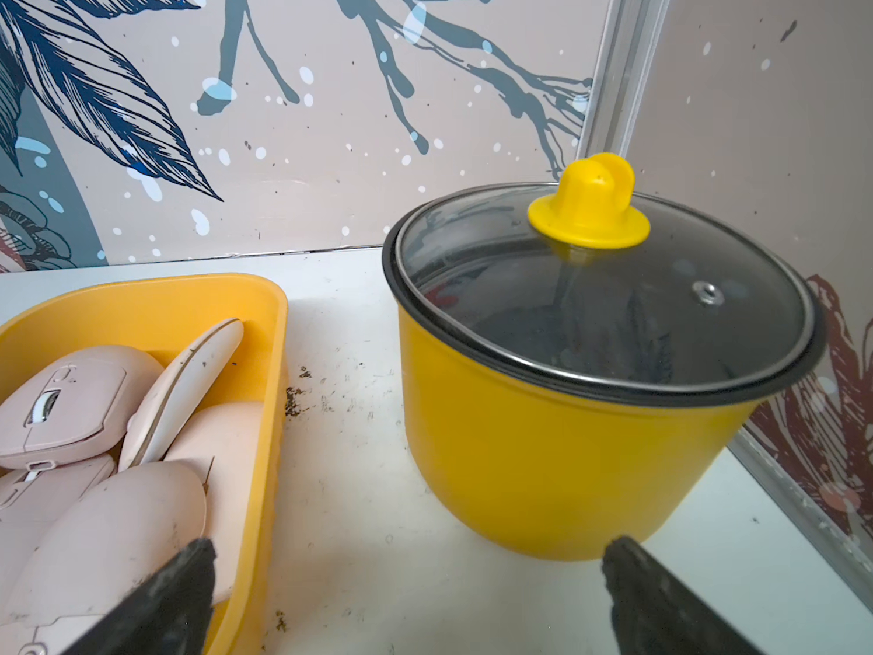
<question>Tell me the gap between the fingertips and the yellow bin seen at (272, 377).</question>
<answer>126 mm.</answer>
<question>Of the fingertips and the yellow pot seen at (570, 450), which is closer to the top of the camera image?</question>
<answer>The yellow pot seen at (570, 450).</answer>
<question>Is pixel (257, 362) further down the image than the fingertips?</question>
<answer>No.</answer>
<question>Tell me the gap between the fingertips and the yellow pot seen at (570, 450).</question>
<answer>67 mm.</answer>
